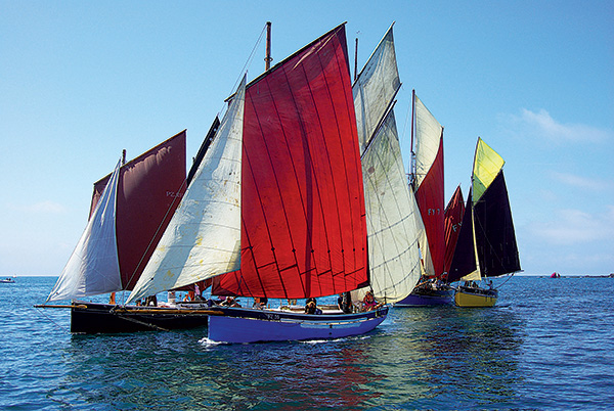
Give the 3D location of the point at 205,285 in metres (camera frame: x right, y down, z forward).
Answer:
(-6.65, 5.25, 31.61)

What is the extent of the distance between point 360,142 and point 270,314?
1418 cm

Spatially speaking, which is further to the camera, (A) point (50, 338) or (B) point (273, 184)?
(A) point (50, 338)

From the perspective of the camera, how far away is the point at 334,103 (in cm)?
2827

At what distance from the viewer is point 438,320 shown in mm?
40438

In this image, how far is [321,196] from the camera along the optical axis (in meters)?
27.9

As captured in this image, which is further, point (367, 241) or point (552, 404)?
point (367, 241)

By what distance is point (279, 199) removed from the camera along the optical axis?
26188 millimetres

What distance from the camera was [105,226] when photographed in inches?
1216

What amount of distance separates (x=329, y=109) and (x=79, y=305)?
19.4 metres

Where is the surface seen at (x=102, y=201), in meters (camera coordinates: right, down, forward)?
(-13.10, -0.23, 31.05)

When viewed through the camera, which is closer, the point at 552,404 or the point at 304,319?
the point at 552,404

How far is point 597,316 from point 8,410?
50.0 metres

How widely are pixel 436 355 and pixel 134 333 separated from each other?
1892 cm

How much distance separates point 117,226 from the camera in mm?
32156

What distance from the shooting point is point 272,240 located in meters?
25.8

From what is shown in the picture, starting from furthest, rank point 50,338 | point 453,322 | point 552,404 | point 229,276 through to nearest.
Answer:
point 453,322
point 50,338
point 229,276
point 552,404

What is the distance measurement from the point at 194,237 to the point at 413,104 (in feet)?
131

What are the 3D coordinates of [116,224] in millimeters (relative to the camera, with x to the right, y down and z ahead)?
(-12617, 1252, 31984)

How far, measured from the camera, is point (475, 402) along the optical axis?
1720 cm

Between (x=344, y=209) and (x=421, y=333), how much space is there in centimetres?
1083

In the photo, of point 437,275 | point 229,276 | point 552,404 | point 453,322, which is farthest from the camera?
point 437,275

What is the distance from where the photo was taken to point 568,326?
38.7 metres
